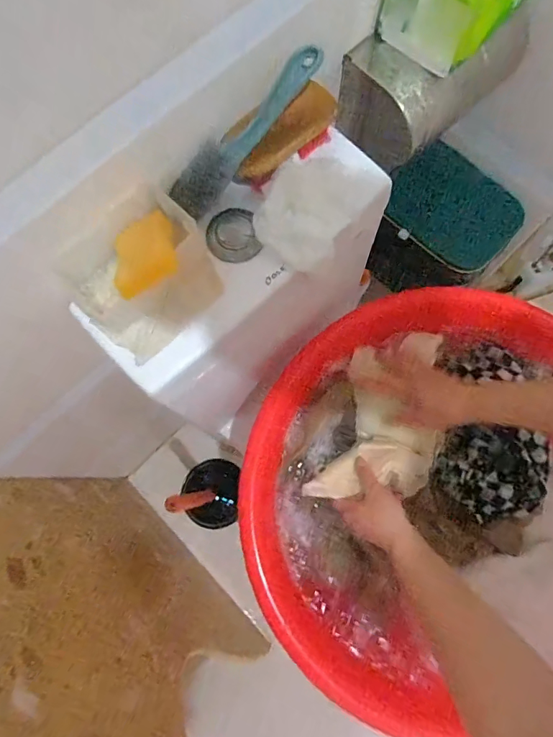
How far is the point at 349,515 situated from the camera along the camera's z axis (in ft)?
1.720

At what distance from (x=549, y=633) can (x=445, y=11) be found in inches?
27.60

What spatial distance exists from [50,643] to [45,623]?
0.085 feet

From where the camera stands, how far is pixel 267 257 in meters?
0.447

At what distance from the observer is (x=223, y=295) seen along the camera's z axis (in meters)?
0.451

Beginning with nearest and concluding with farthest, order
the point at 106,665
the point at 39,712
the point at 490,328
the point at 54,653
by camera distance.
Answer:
1. the point at 39,712
2. the point at 54,653
3. the point at 106,665
4. the point at 490,328

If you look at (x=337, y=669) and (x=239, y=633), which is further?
(x=239, y=633)

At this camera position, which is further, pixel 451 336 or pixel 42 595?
pixel 451 336

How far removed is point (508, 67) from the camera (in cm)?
60.2

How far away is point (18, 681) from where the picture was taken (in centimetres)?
38.5

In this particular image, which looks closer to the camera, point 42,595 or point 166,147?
point 166,147

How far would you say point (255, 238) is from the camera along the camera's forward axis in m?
0.439

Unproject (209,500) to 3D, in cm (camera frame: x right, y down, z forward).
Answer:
(-16.7, 33.1, 110.7)

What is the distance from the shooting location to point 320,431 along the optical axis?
0.592 metres

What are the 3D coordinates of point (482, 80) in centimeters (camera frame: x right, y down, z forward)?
(29.3, -41.0, 62.9)

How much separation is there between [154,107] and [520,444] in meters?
0.565

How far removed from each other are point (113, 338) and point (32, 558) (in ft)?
1.046

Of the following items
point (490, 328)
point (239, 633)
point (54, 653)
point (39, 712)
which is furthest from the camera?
point (239, 633)

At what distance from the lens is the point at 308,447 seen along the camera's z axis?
1.926 feet

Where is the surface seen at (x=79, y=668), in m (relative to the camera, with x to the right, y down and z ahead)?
(-0.208, 0.317, 0.465)

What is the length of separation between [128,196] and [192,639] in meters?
0.669

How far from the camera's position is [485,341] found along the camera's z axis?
60.3 centimetres

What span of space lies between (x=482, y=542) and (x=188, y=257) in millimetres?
491
